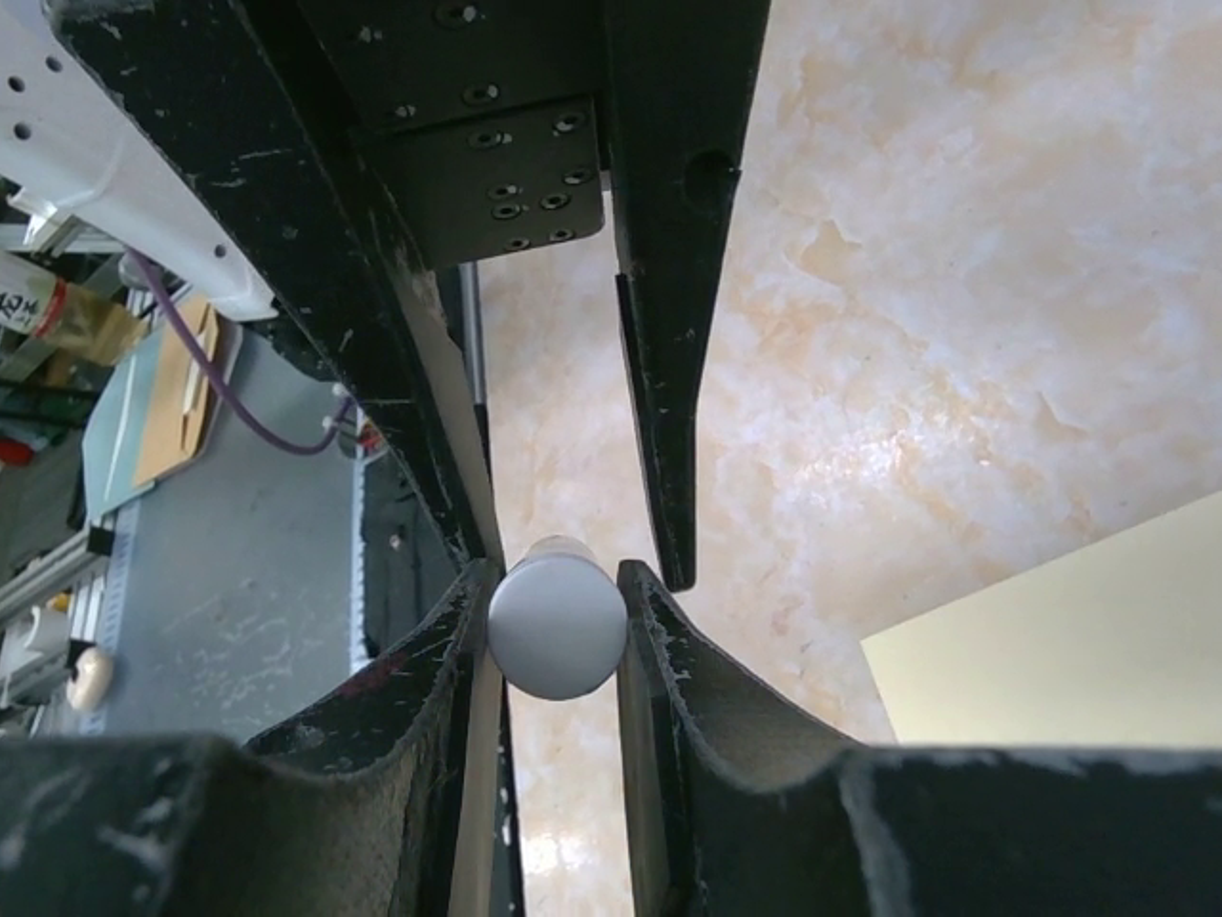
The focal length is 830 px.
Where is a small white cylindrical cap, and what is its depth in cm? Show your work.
Location: (554, 631)
Edges: (506, 676), (607, 575)
Size in pixels = √((607 - 506)² + (676 - 575)²) = 143 px
True size ≈ 1.9 cm
Depth = focal length × true size / size in pixels = 830 × 1.9 / 143 = 11.0 cm
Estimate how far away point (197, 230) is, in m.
0.426
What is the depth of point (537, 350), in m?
0.550
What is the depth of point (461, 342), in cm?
60.1
